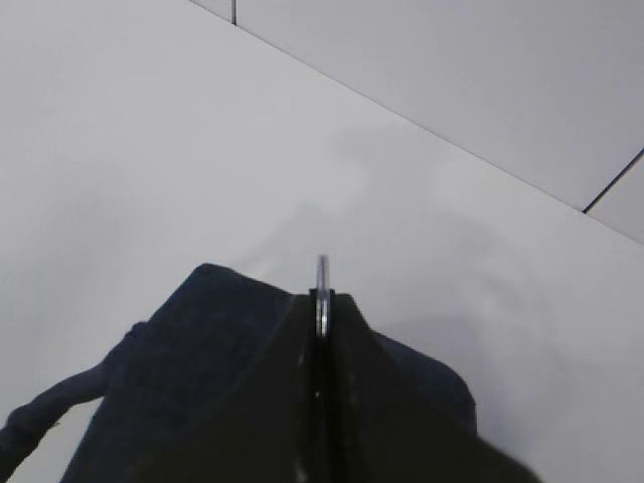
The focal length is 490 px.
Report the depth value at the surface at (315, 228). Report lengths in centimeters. 40 cm
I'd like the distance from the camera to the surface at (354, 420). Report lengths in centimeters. 7 cm
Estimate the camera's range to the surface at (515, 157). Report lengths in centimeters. 44 cm
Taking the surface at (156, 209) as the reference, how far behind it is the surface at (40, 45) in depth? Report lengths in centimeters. 9 cm
